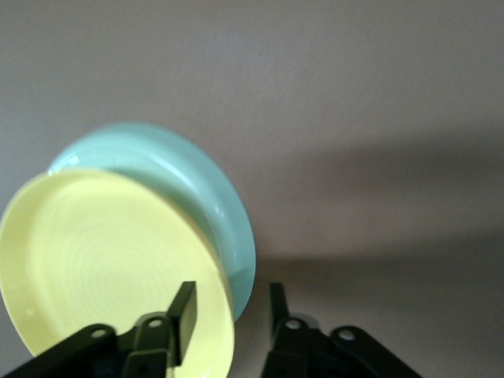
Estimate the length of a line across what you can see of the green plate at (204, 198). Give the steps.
Physical size ≈ 15.6 cm
Edges: (90, 133), (255, 265)
Size in the image = √((255 - 90)² + (265 - 133)²) = 211 px
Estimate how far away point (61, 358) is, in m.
0.097
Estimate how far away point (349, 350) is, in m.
0.100
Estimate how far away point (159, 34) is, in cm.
19.7
